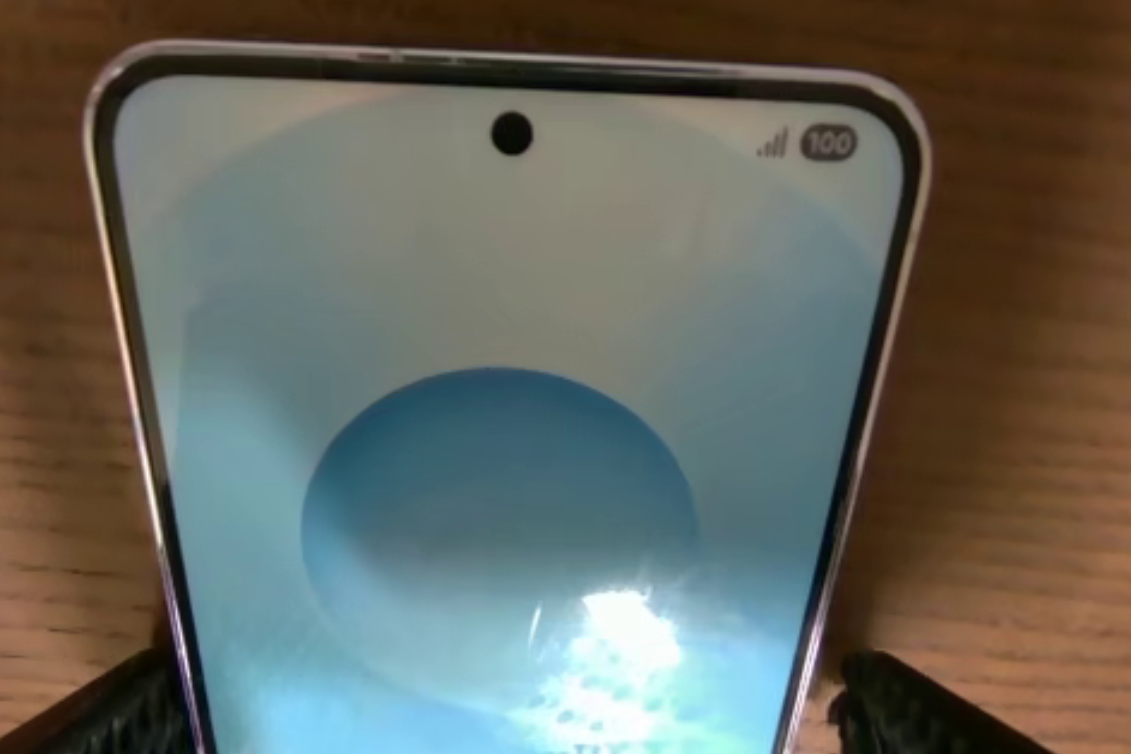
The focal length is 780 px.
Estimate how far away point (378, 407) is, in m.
0.075
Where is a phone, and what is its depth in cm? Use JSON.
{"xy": [507, 277], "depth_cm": 7.1}
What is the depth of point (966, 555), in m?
0.092
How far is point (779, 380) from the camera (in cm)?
7.6
